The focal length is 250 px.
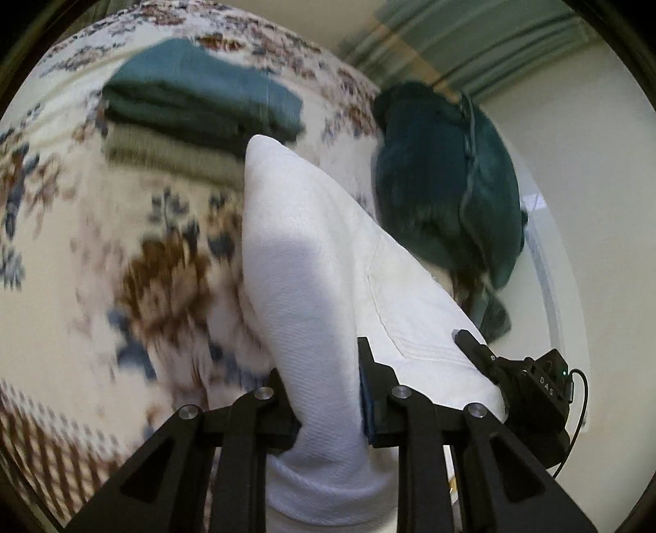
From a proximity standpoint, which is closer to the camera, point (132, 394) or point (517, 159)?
point (132, 394)

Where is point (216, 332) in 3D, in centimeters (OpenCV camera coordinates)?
(-16.4, 8.0, 32.8)

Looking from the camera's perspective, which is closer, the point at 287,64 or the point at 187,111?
the point at 187,111

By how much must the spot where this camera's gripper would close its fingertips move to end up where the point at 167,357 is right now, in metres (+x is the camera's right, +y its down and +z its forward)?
(-0.219, 0.073, 0.142)

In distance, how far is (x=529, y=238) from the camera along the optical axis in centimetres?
85.5

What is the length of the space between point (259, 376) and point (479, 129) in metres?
0.92

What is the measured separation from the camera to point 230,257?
376 mm

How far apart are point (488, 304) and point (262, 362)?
2.837ft

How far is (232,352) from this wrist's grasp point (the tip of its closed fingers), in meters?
0.26

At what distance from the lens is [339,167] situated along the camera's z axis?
24.20 inches

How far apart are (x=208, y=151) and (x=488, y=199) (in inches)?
25.17

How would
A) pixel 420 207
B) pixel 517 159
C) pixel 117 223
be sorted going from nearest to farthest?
pixel 117 223, pixel 420 207, pixel 517 159

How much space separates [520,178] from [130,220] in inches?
57.61

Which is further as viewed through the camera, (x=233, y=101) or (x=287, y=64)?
(x=287, y=64)

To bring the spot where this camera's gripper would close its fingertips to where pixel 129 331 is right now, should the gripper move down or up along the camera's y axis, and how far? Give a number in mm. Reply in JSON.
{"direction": "down", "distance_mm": 37}

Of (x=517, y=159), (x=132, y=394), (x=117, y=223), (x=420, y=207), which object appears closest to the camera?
(x=132, y=394)

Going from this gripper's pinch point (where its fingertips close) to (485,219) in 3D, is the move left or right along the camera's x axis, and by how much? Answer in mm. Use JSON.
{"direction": "right", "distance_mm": 386}

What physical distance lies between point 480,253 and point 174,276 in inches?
28.28

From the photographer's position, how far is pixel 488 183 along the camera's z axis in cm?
54.5

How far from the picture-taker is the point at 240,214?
0.41 m

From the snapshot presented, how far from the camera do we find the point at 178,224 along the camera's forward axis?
0.33m

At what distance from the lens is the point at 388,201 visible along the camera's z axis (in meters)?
0.60

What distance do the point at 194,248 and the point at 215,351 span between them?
0.515 ft

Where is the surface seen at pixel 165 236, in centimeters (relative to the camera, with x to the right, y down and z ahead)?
(-25.0, -6.0, 31.6)

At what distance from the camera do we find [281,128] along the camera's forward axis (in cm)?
33.0

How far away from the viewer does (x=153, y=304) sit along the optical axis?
0.28m

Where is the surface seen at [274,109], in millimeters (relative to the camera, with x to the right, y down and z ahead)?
(-86, -256, 316)
